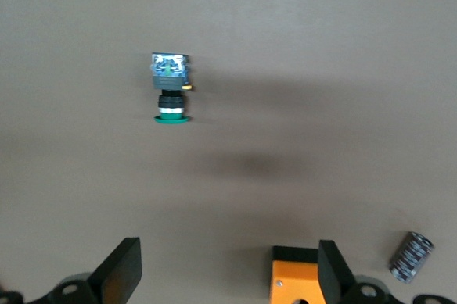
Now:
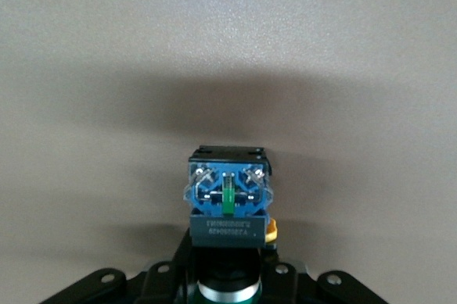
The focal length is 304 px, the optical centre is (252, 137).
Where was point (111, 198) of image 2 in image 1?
[124, 82]
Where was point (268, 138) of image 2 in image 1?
[187, 49]
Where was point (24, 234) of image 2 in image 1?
[89, 103]
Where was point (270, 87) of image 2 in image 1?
[184, 26]
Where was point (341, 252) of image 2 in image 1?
[227, 100]
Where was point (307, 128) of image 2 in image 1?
[202, 43]
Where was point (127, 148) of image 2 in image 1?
[128, 58]
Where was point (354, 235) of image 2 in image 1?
[231, 92]
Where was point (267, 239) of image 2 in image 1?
[186, 88]
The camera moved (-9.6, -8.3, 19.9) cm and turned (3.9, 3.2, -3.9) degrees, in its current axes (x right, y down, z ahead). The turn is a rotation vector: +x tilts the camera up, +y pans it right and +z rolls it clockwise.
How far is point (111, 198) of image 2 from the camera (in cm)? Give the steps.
In image 1: (124, 82)
Lens distortion: small
Without the rotation = (124, 82) rotated by (-3.9, -3.2, 3.9) degrees = (109, 93)
Disparity in y = 93 − 198 = -105 px
Pixels from centre = 93 − 137 = -44 px
Depth = (focal length × move down − pixels from centre × move ahead) / disparity = (304 × (-8.3) − (-44) × 19.9) / (-105) = (-2523.2 − (-875.6)) / (-105) = -1647.6 / (-105) = 15.7 cm
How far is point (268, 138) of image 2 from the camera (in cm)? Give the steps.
In image 1: (187, 49)
Lens distortion: small
Without the rotation = (187, 49) rotated by (-3.9, -3.2, 3.9) degrees = (176, 65)
Disparity in x = 176 − 268 = -92 px
Pixels from centre = 176 − 252 = -76 px
Depth = (focal length × move right − pixels from centre × move ahead) / disparity = (304 × (-9.6) − (-76) × 19.9) / (-92) = (-2918.4 − (-1512.4)) / (-92) = -1406 / (-92) = 15.3 cm
